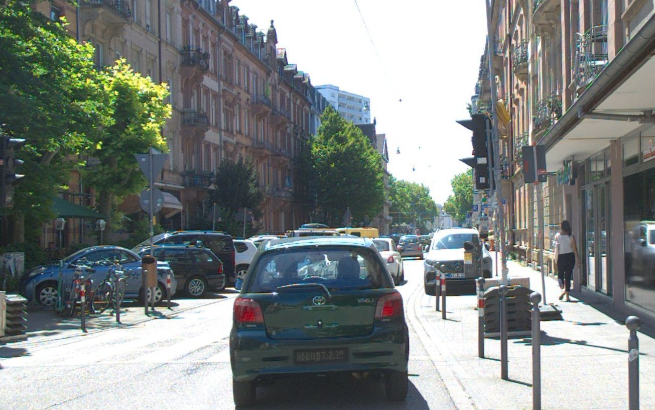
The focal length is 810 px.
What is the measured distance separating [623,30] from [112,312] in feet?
48.2

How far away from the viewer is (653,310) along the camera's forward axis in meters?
10.0

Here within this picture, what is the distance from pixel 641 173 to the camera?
11161 millimetres

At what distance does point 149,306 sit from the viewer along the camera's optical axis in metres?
21.1

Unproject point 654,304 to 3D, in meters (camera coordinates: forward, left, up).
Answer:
(10.00, -4.15, -1.21)

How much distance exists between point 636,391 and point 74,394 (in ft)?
18.4

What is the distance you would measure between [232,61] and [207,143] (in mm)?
11365

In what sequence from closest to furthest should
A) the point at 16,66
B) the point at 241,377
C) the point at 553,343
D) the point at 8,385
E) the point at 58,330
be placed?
the point at 241,377, the point at 8,385, the point at 553,343, the point at 58,330, the point at 16,66

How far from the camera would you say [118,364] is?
10541mm

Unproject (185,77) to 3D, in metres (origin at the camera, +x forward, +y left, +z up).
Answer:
(53.17, 9.03, 7.77)

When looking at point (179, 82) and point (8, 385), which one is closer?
point (8, 385)

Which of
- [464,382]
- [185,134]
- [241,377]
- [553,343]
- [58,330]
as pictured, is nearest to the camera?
[241,377]

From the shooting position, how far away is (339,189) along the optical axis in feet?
261

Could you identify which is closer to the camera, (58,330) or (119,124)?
(58,330)

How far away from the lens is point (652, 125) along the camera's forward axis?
34.8 ft

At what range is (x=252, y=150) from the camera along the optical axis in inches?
2776

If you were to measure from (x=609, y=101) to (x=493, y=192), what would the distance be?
3509 centimetres

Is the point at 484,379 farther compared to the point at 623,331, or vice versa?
the point at 623,331

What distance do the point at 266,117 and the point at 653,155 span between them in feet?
215

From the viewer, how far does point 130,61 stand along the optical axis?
153 feet

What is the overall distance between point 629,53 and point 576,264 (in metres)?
10.2

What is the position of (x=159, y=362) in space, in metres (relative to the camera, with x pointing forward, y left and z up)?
(10.75, 2.19, -1.96)

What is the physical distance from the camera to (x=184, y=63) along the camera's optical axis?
56.0 m
